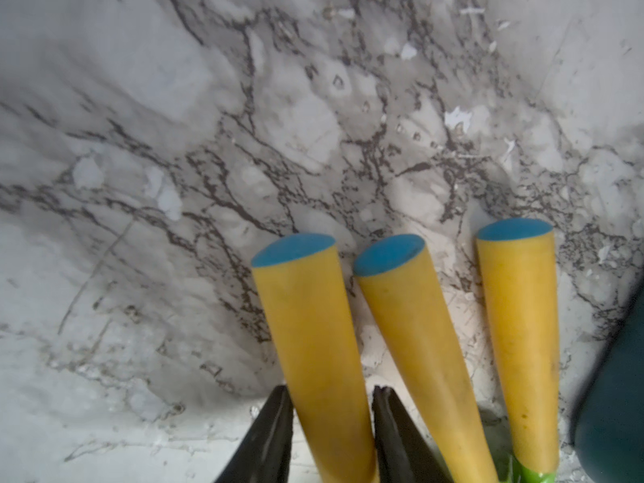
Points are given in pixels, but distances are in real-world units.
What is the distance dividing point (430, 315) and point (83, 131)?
0.108 m

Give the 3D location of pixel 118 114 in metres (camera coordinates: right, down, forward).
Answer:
(-0.054, -0.032, 0.075)

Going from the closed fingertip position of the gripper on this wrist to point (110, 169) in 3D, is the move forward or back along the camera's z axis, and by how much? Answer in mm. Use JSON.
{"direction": "back", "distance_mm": 18}

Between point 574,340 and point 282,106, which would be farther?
point 574,340

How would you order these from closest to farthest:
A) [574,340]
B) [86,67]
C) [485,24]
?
[86,67]
[485,24]
[574,340]

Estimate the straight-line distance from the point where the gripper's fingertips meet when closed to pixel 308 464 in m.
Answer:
0.039

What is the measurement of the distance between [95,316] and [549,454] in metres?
0.178

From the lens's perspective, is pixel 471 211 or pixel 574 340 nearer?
pixel 471 211

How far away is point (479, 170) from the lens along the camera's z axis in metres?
0.110

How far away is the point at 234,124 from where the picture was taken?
8.3 centimetres

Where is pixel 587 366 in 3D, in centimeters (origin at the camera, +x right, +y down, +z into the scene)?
(16.2, 7.1, 15.6)

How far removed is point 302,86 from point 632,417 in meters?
0.219

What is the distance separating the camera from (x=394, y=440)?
0.069 metres

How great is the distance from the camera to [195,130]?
0.080m

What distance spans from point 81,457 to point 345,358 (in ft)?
0.292

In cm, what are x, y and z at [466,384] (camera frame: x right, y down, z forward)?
(5.0, 4.6, 9.1)

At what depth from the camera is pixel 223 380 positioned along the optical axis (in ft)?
0.311

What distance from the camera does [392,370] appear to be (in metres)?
0.114

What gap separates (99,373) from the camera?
0.084m

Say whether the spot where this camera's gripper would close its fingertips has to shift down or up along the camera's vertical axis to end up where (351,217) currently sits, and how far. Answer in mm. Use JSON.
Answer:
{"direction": "up", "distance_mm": 60}

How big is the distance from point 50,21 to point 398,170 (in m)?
0.102

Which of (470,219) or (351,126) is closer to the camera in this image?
(351,126)

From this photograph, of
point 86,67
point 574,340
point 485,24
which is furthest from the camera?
point 574,340

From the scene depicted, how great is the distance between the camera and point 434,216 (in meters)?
0.108

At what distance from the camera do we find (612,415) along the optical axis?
0.461ft

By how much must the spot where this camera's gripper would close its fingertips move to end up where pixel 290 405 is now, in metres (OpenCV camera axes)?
(-0.014, -0.003, -0.008)

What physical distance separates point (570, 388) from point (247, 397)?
0.616ft
